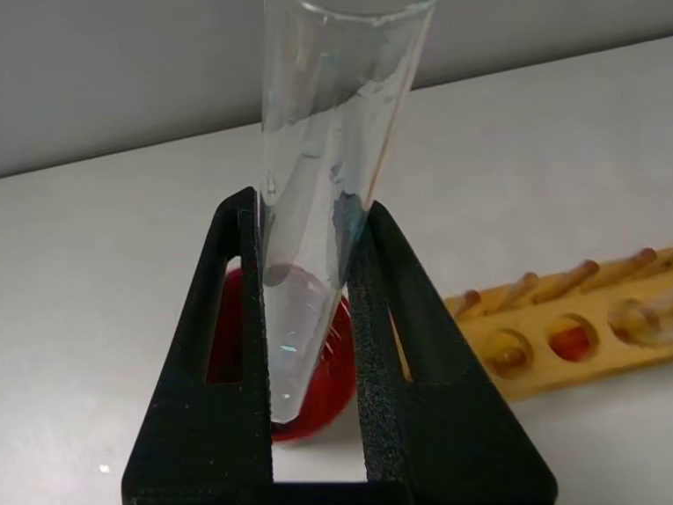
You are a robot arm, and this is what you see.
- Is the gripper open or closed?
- Partly open, around an object
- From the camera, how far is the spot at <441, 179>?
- 39.1 centimetres
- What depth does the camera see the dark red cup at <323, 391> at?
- 27.6 centimetres
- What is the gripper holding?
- A clear, transparent tube
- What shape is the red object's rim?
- The red object looks round.
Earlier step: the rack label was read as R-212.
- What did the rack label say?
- The rack label said R-212.
